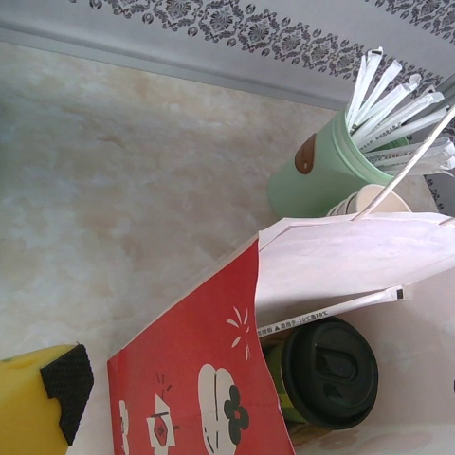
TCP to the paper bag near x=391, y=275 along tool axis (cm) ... 17.3
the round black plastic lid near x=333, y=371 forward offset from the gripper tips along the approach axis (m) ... 0.142
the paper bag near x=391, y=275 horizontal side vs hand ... right
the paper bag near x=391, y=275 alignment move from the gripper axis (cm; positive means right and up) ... [9.0, -8.4]
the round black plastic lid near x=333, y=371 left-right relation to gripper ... right
